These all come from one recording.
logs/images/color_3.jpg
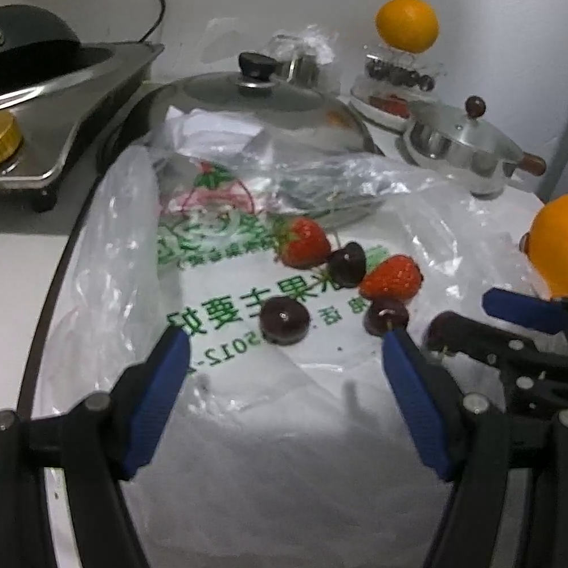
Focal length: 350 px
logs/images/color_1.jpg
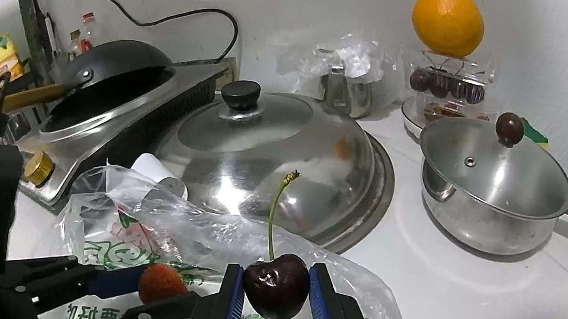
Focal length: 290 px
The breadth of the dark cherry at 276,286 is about 3 cm.
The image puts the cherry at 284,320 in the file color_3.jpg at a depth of 18 cm.
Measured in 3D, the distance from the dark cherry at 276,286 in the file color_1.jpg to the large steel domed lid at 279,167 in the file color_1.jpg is 15 cm.
